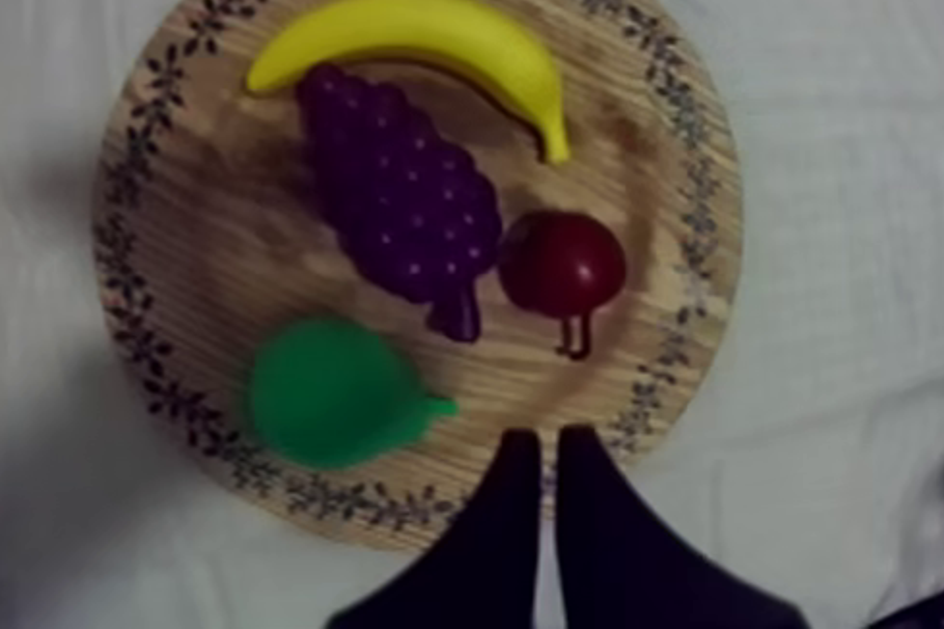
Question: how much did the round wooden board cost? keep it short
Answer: can't tell from a photo

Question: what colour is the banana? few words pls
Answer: bright yellow

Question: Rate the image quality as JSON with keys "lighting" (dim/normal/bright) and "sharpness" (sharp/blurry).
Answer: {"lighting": "dim", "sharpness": "blurry"}

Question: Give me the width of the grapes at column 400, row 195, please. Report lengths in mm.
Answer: 65 millimetres

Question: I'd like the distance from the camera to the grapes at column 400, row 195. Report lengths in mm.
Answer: 307 millimetres

